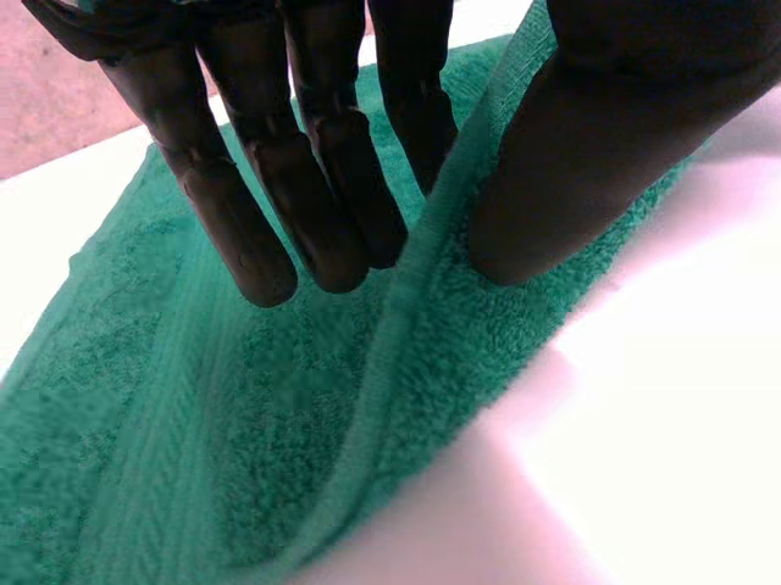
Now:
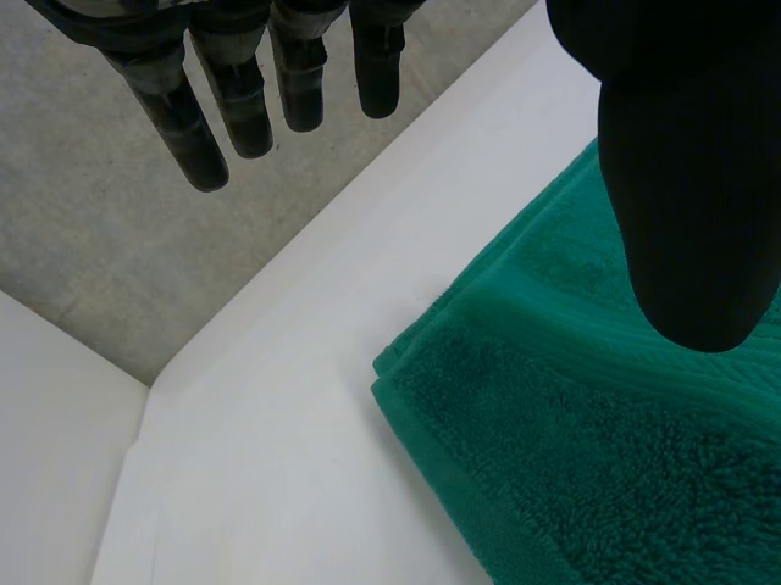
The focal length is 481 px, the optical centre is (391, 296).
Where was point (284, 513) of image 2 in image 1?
out of view
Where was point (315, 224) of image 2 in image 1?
[70, 159]
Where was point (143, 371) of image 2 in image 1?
out of view
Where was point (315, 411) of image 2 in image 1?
out of view
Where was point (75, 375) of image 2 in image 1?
out of view
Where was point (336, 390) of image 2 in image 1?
out of view
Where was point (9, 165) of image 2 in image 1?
out of view
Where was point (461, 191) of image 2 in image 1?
hidden
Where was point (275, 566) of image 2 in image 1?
out of view
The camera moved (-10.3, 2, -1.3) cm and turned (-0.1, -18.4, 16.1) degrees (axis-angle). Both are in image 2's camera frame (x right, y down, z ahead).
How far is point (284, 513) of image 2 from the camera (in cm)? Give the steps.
In image 1: out of view, so can't triangulate
Estimated depth ≈ 25.3 cm
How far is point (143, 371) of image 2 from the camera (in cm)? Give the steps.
In image 1: out of view, so can't triangulate
Estimated depth ≈ 65.5 cm
